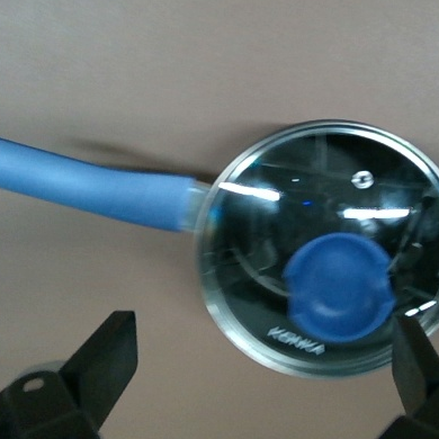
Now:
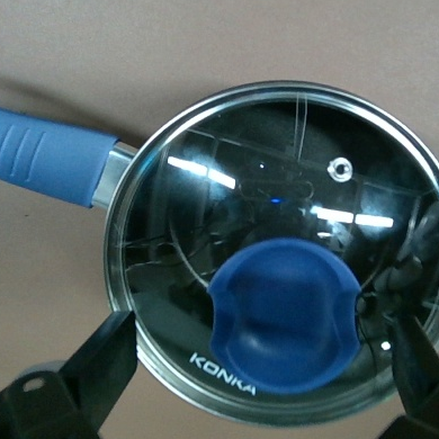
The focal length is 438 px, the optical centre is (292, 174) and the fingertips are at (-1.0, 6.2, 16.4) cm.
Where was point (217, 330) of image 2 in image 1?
[295, 302]
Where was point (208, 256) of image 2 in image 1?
[271, 253]
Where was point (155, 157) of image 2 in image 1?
[227, 189]
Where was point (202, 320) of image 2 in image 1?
[266, 306]
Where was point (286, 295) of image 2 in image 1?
[340, 272]
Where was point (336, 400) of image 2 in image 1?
[380, 353]
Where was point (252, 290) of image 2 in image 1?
[316, 271]
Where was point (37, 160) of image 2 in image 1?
[139, 202]
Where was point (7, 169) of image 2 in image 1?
[119, 211]
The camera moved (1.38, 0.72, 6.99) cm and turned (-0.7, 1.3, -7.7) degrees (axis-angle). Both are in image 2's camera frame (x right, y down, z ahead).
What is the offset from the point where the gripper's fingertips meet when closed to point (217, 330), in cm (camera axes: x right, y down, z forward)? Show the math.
In image 1: (295, 302)
Lens distortion: small
Corrected for the turn = (295, 302) rotated by (0.7, -1.3, 7.7) degrees = (268, 295)
Disparity in x = 268 - 217 = 51 px
Pixels from centre = 268 - 292 = -24 px
Depth = (focal length × move right - pixels from centre × move ahead) / disparity = (438 × 1.38 - (-24) × 6.99) / 51 = (604.44 - (-167.76)) / 51 = 772.2 / 51 = 15.1 cm
Right of the camera = (x - centre x) × depth / focal length = (217 - 292) × 15.1 / 438 = -2.6 cm
Down from the camera = (y - centre y) × depth / focal length = (330 - 174) × 15.1 / 438 = 5.4 cm
From the fingertips = (right, down, depth) - fingertips = (-2.6, 5.4, 15.1) - (-1.0, 6.2, 16.4) = (-1.6, -0.8, -1.3) cm
If I closed now, would that point be between the fingertips? yes
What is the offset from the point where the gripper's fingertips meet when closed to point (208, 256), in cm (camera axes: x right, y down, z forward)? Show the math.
In image 1: (271, 253)
Lens distortion: small
Corrected for the turn = (271, 253) rotated by (0.7, -1.3, 7.7) degrees = (251, 243)
Disparity in x = 251 - 208 = 43 px
Pixels from centre = 251 - 292 = -41 px
Depth = (focal length × move right - pixels from centre × move ahead) / disparity = (438 × 1.38 - (-41) × 6.99) / 43 = (604.44 - (-286.59)) / 43 = 891.03 / 43 = 20.7 cm
Right of the camera = (x - centre x) × depth / focal length = (208 - 292) × 20.7 / 438 = -4.0 cm
Down from the camera = (y - centre y) × depth / focal length = (256 - 174) × 20.7 / 438 = 3.9 cm
From the fingertips = (right, down, depth) - fingertips = (-4.0, 3.9, 20.7) - (-1.0, 6.2, 16.4) = (-3.0, -2.3, 4.3) cm
If I closed now, would that point be between the fingertips? no
